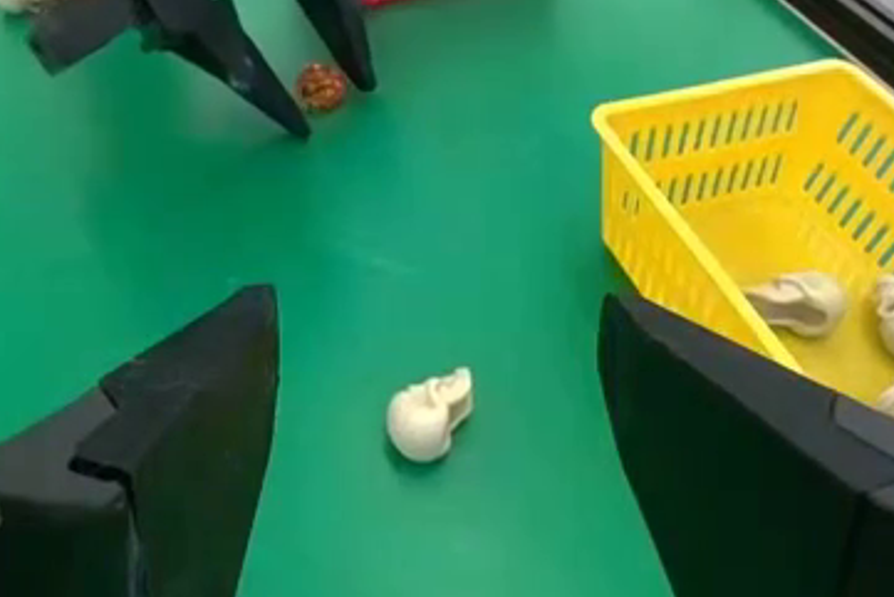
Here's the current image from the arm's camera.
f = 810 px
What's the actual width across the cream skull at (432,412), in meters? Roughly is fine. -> Just about 0.03 m.
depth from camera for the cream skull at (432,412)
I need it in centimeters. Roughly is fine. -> That's 24 cm.
